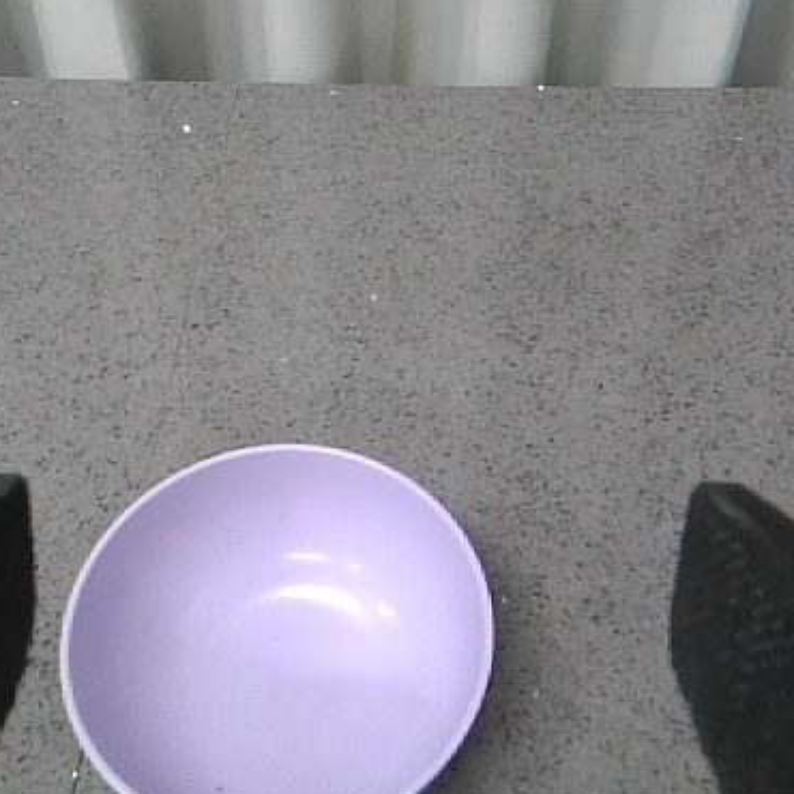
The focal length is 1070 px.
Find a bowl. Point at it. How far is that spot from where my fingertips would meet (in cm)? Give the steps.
Where the fingertips would meet: at (364, 558), depth ≈ 12.0 cm
Bowl: at (275, 644), depth ≈ 37.9 cm
Ahead = object depth - fingertip depth = 37.9 - 12.0 = 25.9 cm
Right of the fingertips ≈ -3.1 cm
Down from the fingertips ≈ 9.5 cm
Total distance = √(ahead² + right² + down²) = √(25.9² + (-3.1)² + 9.5²) = 27.8 cm
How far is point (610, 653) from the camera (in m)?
0.390
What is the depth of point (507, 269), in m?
0.545
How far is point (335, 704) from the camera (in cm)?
36.3
